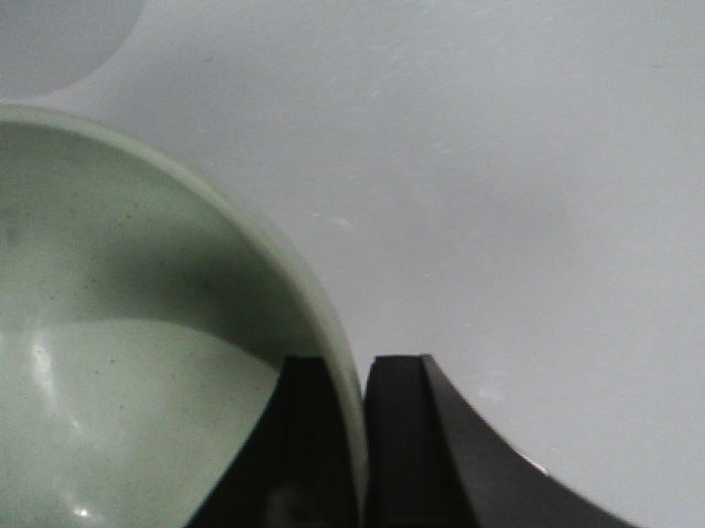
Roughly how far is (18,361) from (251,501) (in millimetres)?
119

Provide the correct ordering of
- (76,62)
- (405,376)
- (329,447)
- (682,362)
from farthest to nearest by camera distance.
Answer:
(76,62)
(682,362)
(405,376)
(329,447)

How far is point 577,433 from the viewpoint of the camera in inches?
8.51

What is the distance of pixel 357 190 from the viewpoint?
0.753ft

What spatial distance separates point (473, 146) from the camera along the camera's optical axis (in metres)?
0.224

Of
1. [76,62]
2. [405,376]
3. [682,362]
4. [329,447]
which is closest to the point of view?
[329,447]

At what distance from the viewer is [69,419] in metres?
0.160

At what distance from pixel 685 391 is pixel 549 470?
0.061 meters

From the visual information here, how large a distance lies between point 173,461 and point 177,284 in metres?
0.052

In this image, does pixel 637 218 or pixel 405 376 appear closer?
pixel 405 376

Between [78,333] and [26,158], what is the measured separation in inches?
2.02

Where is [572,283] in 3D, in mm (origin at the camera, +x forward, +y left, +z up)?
(218, -89, -13)

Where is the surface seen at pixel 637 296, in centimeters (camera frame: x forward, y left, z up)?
(21.5, -11.3, -1.8)

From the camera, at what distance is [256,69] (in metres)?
0.237

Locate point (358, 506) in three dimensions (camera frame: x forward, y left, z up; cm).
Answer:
(7.7, -0.1, -3.6)

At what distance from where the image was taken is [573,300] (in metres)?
0.218

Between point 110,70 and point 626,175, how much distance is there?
224 millimetres

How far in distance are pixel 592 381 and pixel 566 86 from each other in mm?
118

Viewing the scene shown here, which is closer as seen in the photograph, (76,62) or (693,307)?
(693,307)

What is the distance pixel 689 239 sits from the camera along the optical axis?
21.3 cm

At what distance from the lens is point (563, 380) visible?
0.217 m

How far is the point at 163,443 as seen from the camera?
0.522 feet

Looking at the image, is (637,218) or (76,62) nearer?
(637,218)
